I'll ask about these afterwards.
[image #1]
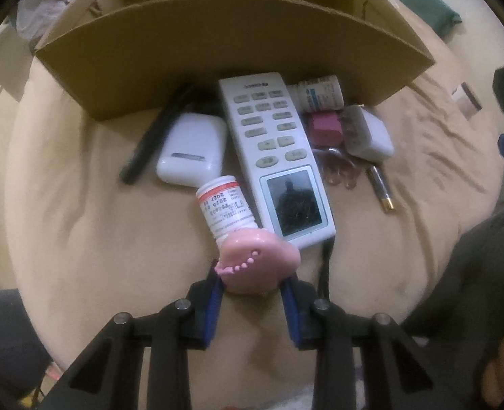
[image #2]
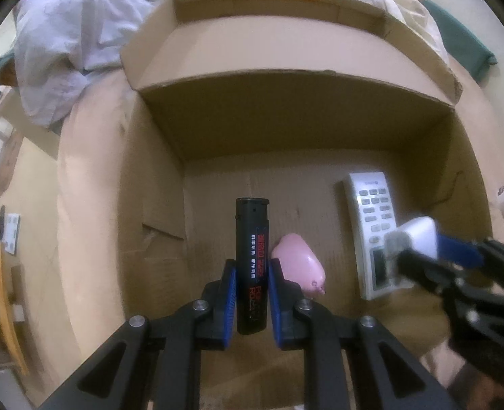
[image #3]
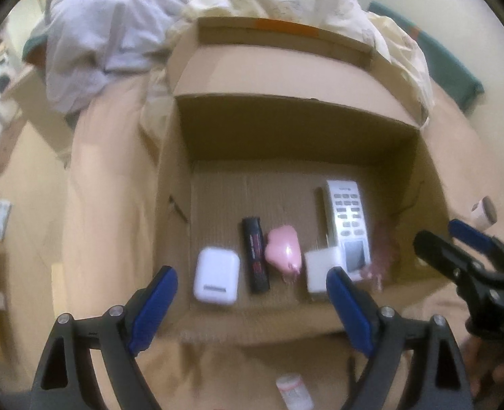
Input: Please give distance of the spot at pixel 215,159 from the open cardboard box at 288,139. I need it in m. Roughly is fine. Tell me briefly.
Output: Around 0.09 m.
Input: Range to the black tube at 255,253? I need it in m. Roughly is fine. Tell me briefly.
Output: It's roughly 0.21 m from the lens.
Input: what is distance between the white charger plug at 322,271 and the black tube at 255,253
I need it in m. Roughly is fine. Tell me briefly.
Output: 0.07 m or so.
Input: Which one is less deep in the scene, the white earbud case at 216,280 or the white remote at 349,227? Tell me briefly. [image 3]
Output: The white earbud case is nearer the lens.
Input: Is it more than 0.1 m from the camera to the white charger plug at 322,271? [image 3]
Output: yes
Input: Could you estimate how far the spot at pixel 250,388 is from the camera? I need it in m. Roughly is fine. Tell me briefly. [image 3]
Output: 0.16 m.
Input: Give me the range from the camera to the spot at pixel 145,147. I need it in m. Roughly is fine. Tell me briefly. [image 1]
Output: I'd say 0.12 m.
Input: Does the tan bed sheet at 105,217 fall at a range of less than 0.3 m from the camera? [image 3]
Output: yes
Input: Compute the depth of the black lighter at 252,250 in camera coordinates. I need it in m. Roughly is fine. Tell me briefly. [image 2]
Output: Roughly 0.11 m.
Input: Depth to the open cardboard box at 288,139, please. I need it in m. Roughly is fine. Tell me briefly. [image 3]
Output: Roughly 0.22 m from the viewpoint.
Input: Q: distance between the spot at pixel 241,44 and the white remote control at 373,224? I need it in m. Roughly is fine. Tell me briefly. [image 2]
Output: approx 0.19 m
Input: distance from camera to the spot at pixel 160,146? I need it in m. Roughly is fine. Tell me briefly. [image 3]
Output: Its depth is about 0.25 m.
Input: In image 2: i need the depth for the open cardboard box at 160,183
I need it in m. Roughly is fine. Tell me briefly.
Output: Roughly 0.14 m from the viewpoint.
